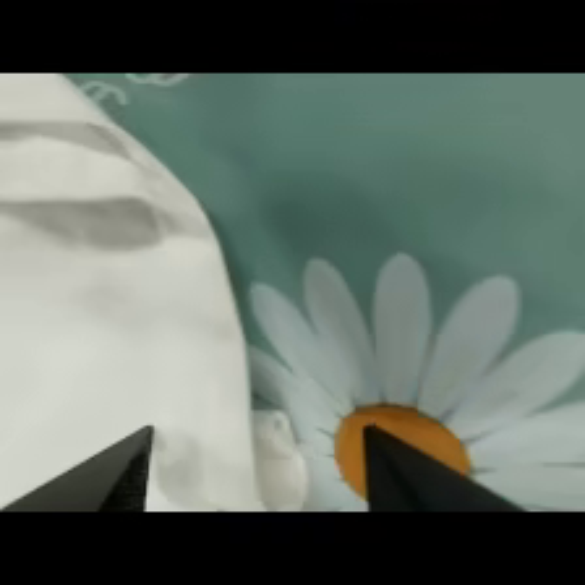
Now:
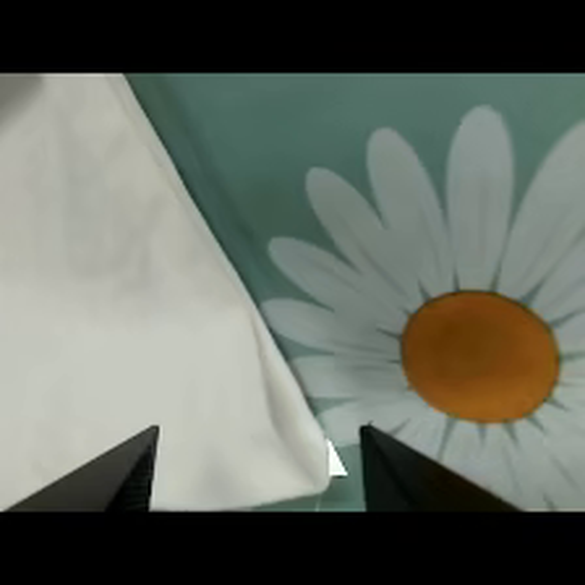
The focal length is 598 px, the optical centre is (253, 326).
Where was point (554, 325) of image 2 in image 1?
[467, 442]
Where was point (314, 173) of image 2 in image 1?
[257, 288]
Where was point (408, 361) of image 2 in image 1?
[339, 456]
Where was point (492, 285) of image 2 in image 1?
[413, 402]
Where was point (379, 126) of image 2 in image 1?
[315, 257]
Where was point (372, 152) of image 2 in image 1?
[308, 278]
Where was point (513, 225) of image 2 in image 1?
[431, 355]
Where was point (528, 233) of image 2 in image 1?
[444, 363]
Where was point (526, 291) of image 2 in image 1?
[443, 410]
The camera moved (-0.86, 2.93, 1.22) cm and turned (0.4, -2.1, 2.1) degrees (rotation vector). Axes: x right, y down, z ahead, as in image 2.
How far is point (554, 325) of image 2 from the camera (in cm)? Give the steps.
Match in image 1: (467, 442)
Lens distortion: small
Without the rotation = (467, 442) rotated by (-0.4, 2.1, -2.1) degrees = (497, 440)
Parallax in y = 440 - 325 = 115 px
Pixels from centre = 440 - 326 = 114 px
Depth = (focal length * move down - pixels from centre * move ahead) / parallax = (598 * 2.93 - 114 * 1.22) / 115 = (1752.14 - 139.08) / 115 = 1613.06 / 115 = 14.0 cm
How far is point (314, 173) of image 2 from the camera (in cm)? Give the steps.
Match in image 1: (257, 288)
Lens distortion: small
Without the rotation = (257, 288) rotated by (-0.4, 2.1, -2.1) degrees = (278, 292)
Parallax in y = 292 - 173 = 119 px
Pixels from centre = 292 - 326 = -34 px
Depth = (focal length * move down - pixels from centre * move ahead) / parallax = (598 * 2.93 - (-34) * 1.22) / 119 = (1752.14 - (-41.48)) / 119 = 1793.62 / 119 = 15.1 cm
